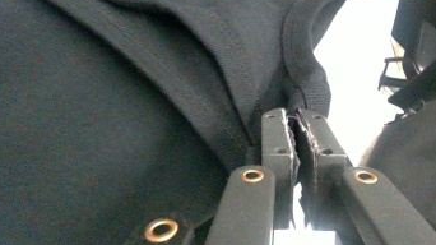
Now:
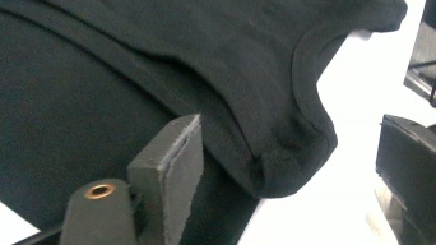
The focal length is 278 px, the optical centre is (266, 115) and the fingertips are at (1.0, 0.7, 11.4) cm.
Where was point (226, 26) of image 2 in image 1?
out of view
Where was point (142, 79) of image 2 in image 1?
[114, 37]
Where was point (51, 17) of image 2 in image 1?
out of view
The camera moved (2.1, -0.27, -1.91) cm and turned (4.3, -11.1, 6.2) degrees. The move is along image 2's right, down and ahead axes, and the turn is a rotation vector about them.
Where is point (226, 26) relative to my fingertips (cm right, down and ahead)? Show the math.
In image 1: out of view, so can't triangulate
Depth ≈ 18.9 cm
Right of the camera = (x - centre x) × depth / focal length = (226 - 266) × 18.9 / 278 = -2.7 cm
Down from the camera = (y - centre y) × depth / focal length = (26 - 115) × 18.9 / 278 = -6.1 cm
From the fingertips = (right, down, depth) - fingertips = (-2.7, -6.1, 18.9) - (1.0, 0.7, 11.4) = (-3.7, -6.8, 7.5) cm
Between the fingers? no
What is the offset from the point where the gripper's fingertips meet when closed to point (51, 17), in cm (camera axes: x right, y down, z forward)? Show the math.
In image 1: out of view, so can't triangulate
Depth ≈ 14.7 cm
Right of the camera = (x - centre x) × depth / focal length = (51 - 266) × 14.7 / 278 = -11.4 cm
Down from the camera = (y - centre y) × depth / focal length = (17 - 115) × 14.7 / 278 = -5.2 cm
From the fingertips = (right, down, depth) - fingertips = (-11.4, -5.2, 14.7) - (1.0, 0.7, 11.4) = (-12.4, -5.9, 3.3) cm
Between the fingers? no
